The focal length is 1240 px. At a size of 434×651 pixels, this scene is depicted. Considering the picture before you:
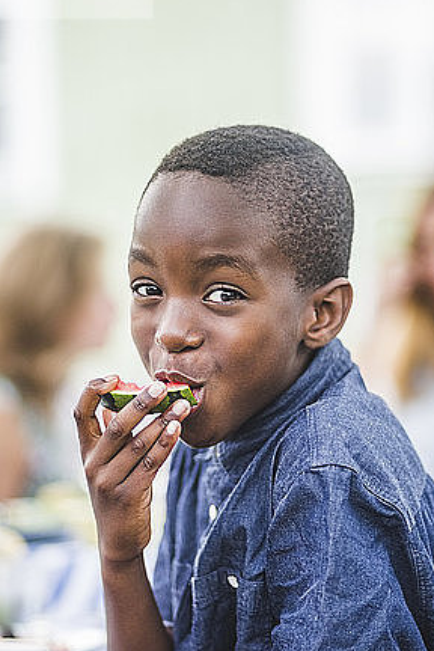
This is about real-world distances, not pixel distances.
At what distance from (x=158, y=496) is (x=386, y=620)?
1.64 metres

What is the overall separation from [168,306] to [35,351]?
277cm

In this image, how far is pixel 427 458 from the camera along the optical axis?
13.9 feet

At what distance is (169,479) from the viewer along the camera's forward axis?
1.89 m

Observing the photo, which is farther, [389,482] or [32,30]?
[32,30]

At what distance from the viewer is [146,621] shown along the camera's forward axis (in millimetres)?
1699

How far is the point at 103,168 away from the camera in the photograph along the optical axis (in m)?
8.81

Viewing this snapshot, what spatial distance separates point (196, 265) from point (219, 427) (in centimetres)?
21

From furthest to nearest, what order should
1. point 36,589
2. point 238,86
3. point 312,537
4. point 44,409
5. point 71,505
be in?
point 238,86
point 44,409
point 71,505
point 36,589
point 312,537

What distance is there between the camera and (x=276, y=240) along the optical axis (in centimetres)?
152

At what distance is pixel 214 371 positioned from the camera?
5.00ft

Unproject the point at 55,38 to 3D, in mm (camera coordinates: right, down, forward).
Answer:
(-1182, -2095, 9112)

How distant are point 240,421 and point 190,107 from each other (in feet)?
23.7

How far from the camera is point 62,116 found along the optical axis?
29.7 feet

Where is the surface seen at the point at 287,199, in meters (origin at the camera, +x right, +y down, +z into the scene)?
(0.09, -0.16, 1.53)

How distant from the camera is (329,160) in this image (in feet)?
5.31

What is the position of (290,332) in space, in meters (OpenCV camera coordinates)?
(0.09, 0.01, 1.57)

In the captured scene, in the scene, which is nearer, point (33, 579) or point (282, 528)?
point (282, 528)

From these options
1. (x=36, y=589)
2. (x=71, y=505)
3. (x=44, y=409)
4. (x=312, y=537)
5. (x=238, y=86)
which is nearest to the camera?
(x=312, y=537)

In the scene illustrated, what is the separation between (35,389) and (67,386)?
142mm

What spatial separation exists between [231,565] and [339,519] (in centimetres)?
23

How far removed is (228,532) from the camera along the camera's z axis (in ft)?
5.26

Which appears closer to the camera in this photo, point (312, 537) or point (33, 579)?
point (312, 537)
